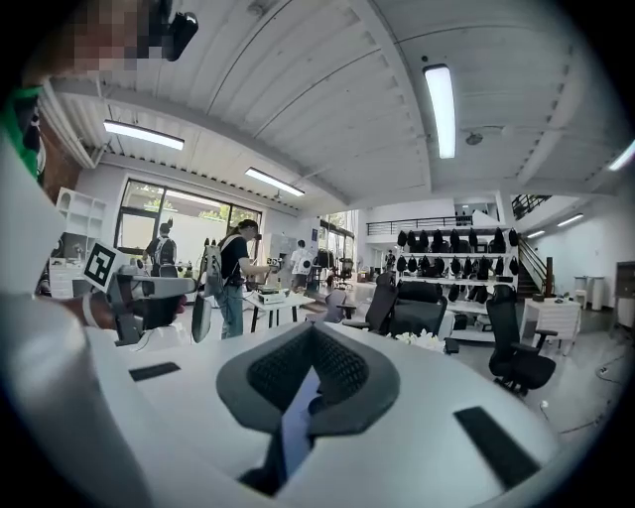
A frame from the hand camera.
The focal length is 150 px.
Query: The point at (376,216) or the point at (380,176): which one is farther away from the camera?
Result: the point at (376,216)
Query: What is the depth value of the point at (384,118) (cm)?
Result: 135 cm
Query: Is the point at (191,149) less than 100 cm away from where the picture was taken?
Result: no
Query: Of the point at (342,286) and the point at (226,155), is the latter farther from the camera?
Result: no
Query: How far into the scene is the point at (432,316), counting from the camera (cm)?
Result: 108 cm
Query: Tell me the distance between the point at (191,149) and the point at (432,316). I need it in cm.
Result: 404 cm
